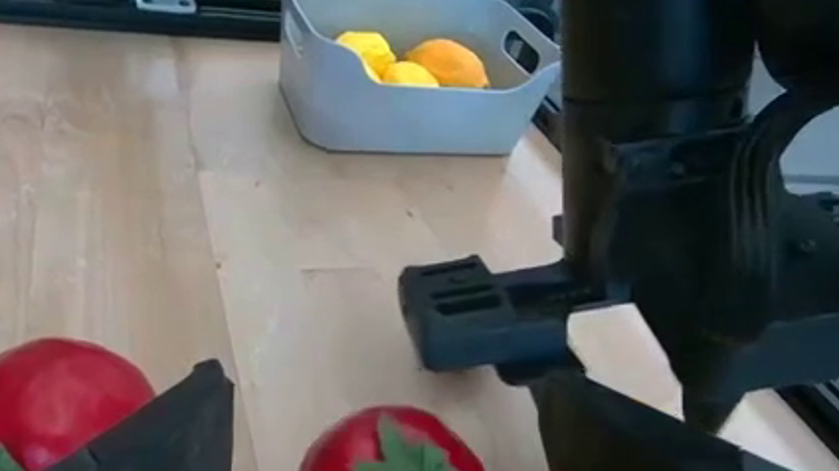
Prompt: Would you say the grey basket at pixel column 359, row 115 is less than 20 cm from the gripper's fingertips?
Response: no

